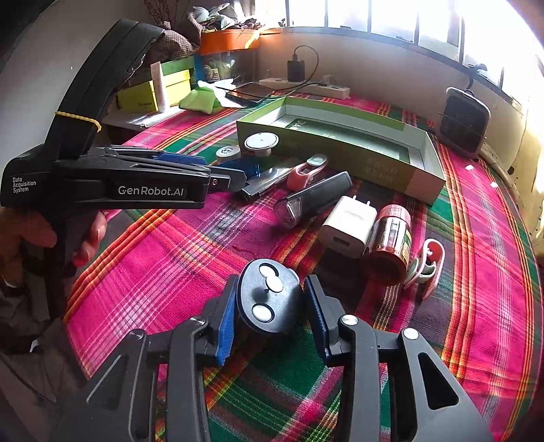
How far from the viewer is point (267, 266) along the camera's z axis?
11.9cm

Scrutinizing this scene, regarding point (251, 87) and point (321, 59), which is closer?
point (251, 87)

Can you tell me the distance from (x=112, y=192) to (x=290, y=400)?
0.443 ft

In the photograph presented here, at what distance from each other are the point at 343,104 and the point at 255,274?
18.06 inches

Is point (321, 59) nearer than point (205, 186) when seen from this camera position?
No

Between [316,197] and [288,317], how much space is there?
0.088 m

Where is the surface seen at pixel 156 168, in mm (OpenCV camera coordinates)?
(-57, -30, 90)

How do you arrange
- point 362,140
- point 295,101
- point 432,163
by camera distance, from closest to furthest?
point 432,163
point 362,140
point 295,101

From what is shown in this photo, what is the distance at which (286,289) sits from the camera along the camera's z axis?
11.1 centimetres

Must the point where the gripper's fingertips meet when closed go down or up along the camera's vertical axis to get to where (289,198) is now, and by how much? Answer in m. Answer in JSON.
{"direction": "up", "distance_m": 0.056}

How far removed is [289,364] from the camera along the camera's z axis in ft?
0.315

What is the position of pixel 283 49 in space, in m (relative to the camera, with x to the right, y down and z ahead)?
(0.046, -0.613, 0.523)

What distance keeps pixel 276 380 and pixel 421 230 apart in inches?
6.67

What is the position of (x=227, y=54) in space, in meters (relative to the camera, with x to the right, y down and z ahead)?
(-0.136, -0.555, 0.488)

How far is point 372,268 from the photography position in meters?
0.118

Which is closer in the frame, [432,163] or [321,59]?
[432,163]

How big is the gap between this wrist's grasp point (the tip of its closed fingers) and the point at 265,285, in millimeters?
23

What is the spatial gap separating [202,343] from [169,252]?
0.100 m

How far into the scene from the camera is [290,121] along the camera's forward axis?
305 mm

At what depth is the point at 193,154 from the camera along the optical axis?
0.822 feet

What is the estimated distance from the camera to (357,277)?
0.129 meters

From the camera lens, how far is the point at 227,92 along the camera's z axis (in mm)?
370

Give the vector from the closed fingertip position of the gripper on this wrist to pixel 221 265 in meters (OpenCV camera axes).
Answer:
(-0.035, -0.010, 0.011)

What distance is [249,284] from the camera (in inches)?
4.14

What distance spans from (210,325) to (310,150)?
0.191m

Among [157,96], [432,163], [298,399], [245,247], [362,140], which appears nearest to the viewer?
[298,399]

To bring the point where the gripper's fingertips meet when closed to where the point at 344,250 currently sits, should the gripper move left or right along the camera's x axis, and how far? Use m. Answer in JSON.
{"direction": "right", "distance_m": 0.050}
